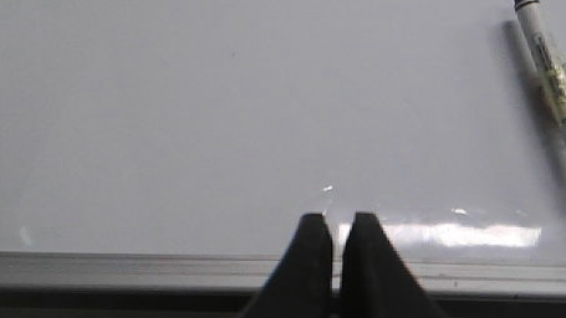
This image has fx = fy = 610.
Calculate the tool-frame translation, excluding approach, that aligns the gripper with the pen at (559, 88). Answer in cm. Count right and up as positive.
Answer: [13, -6]
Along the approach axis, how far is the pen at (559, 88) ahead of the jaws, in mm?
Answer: 236
